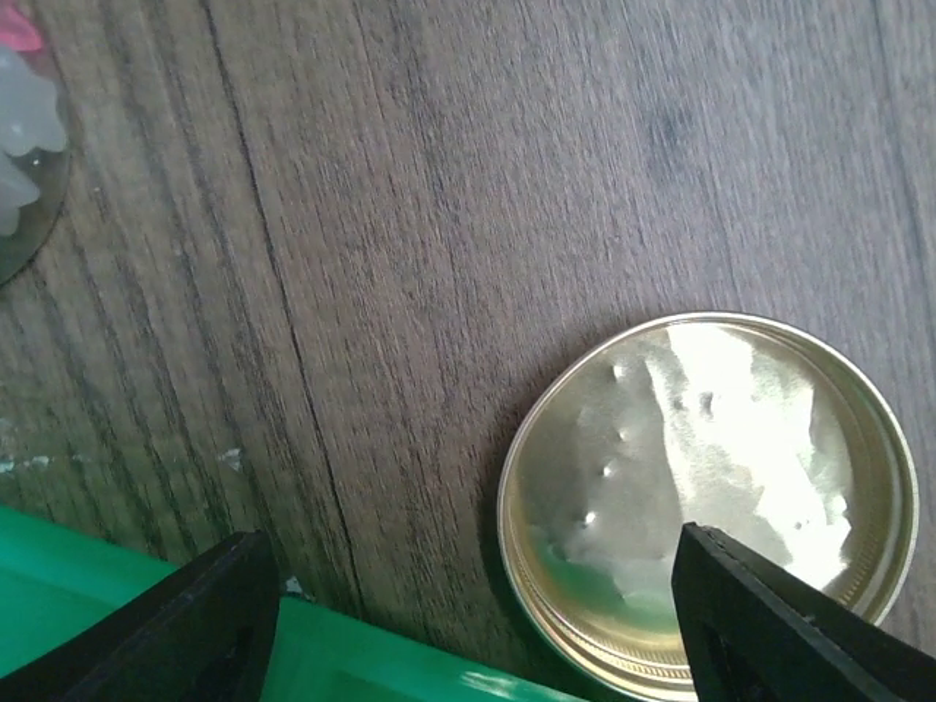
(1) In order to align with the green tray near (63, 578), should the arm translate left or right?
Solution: From what I can see, left.
